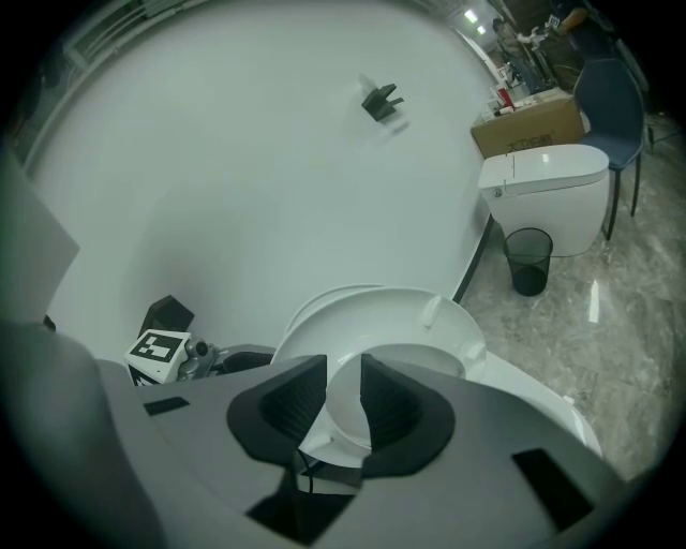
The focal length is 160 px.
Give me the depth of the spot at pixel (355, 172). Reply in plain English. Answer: The spot at pixel (355, 172) sits 515 mm from the camera.
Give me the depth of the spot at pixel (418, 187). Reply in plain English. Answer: The spot at pixel (418, 187) sits 629 mm from the camera.
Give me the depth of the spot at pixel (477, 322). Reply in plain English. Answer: The spot at pixel (477, 322) sits 705 mm from the camera.
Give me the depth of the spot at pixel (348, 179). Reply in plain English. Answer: The spot at pixel (348, 179) sits 511 mm from the camera.
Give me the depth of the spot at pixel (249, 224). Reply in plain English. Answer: The spot at pixel (249, 224) sits 420 mm from the camera.
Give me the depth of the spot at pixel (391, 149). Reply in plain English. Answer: The spot at pixel (391, 149) sits 556 mm from the camera.
